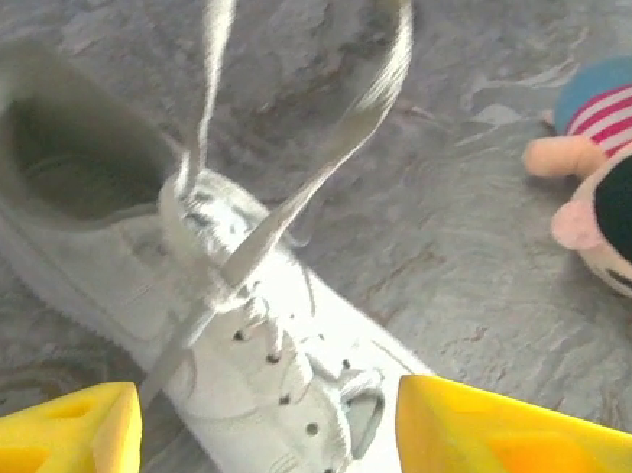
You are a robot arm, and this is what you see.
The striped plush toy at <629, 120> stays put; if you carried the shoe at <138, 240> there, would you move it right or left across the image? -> Right.
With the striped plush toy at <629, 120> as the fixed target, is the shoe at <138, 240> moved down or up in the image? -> Up.
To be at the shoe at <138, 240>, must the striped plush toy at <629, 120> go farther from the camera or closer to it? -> Closer.
